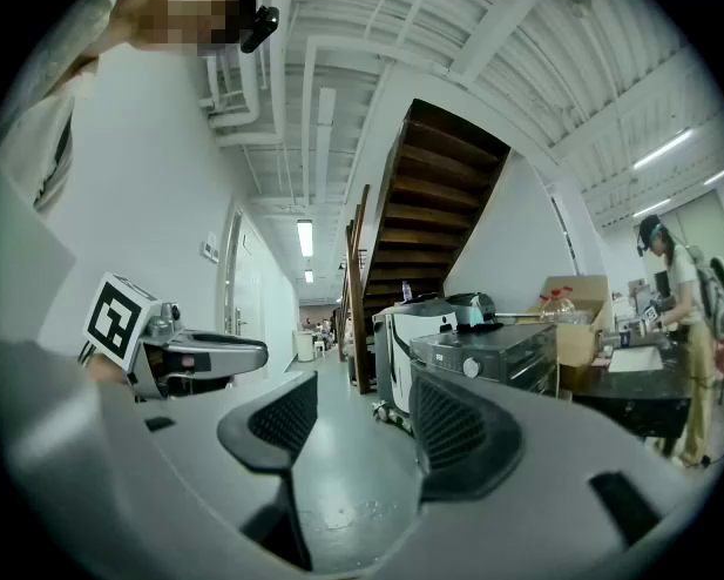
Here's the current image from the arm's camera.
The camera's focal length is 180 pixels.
In this photo, does point (345,147) lie less than 2 m from the point the shot was taken from?
yes
Between point (312,345) and point (371,288), what's the distance? Use meters. Leave out the unit.
2.99
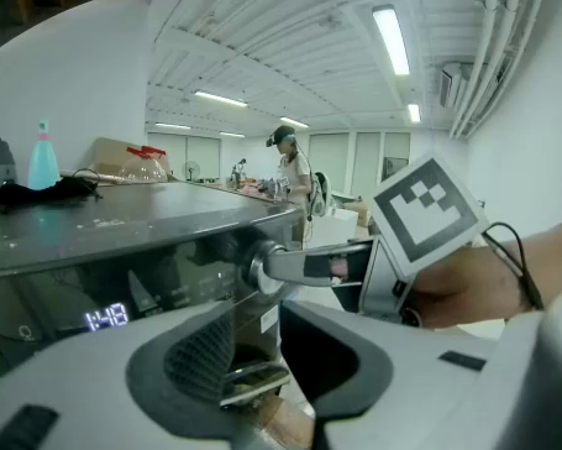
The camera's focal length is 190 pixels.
In this photo, does point (245,335) lie less than 0.1 m from the point the shot was taken from?
no
Between point (245,335) and point (263,42), what's the distance? Use meters. Leave out the unit.
2.94
